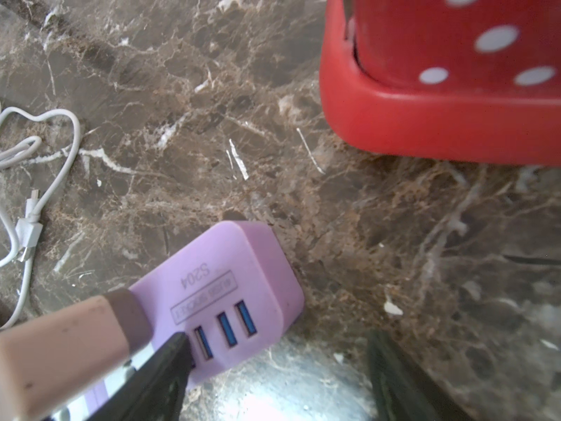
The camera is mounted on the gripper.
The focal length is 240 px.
(1) dist point (331,256) to point (54,250)? Report lengths in cm.
Solution: About 21.8 cm.
(2) How far into the scene is point (296,180), counting from the camera? Report lengths in cm.
Solution: About 12.2 cm.
(3) How far into the scene is point (274,392), counting from the camera? Report lengths in cm.
Solution: About 11.4 cm.
(4) Which has the larger distance to the camera, point (331,256) or point (54,250)?
Solution: Point (54,250).
(5) how far point (481,247) from point (215,362)
Report lengths in cm.
Solution: About 11.2 cm.
